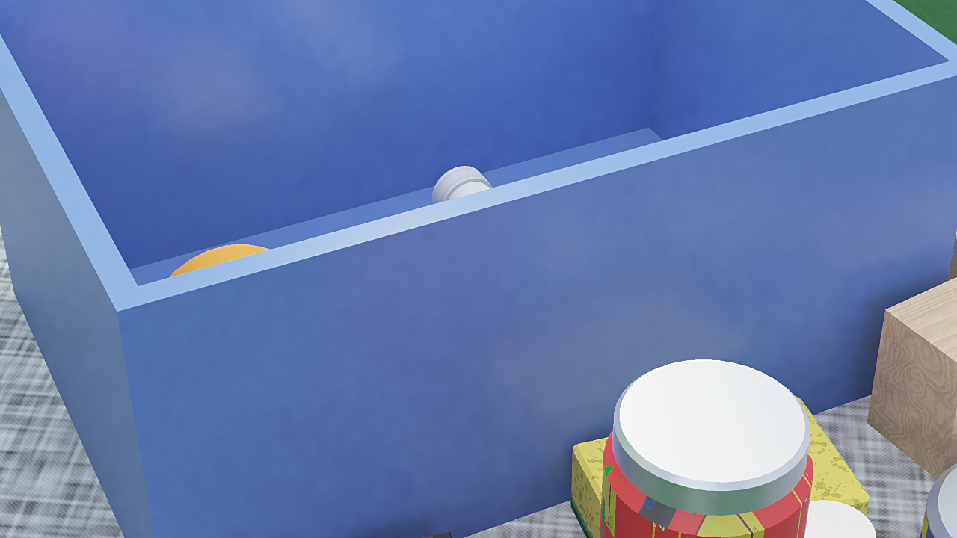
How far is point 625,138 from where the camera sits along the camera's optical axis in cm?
102.0

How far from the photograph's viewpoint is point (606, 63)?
989mm

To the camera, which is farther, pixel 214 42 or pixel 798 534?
pixel 214 42

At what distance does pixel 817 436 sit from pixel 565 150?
29.8 centimetres

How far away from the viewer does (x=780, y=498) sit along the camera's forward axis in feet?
1.924

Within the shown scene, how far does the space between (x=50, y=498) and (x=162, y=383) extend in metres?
0.171

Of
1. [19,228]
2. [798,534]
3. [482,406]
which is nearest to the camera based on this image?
[798,534]

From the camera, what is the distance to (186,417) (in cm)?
66.3

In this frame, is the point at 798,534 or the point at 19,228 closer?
the point at 798,534

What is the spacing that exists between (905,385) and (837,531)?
124 millimetres

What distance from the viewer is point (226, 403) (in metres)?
0.668

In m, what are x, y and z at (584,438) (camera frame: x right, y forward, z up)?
(0.046, 0.769, -0.074)

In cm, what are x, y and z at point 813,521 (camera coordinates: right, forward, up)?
(13.1, 69.6, -9.9)

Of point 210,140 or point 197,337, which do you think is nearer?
point 197,337

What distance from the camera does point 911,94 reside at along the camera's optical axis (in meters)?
0.742

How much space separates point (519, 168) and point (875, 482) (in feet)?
0.970

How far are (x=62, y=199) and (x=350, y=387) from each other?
0.431ft

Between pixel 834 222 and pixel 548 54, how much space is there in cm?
25.3

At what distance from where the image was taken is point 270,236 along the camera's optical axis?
0.945m

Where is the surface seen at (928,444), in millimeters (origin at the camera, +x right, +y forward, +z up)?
(201, 793, -78)

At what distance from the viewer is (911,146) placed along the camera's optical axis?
759mm

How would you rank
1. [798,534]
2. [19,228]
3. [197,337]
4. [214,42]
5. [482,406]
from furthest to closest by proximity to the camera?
1. [214,42]
2. [19,228]
3. [482,406]
4. [197,337]
5. [798,534]

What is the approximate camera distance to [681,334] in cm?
76.0
